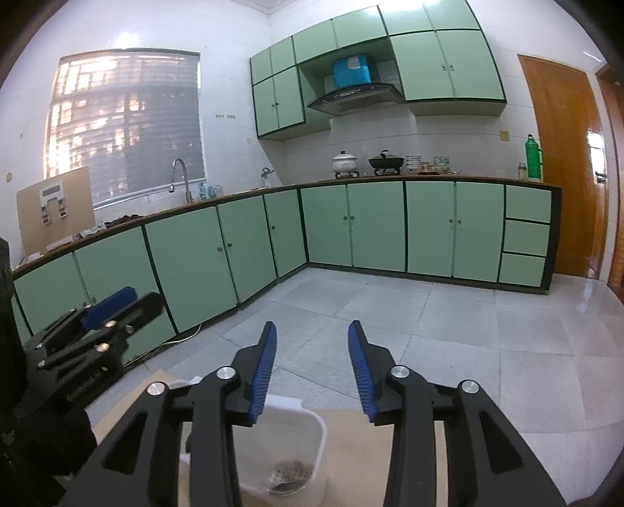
[INFO] camera-to-point at (272, 401) distance: 0.5 feet.
[INFO] the point at (315, 291) → the counter at (359, 449) length: 5.2 feet.
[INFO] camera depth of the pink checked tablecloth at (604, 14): Pink checked tablecloth not visible.
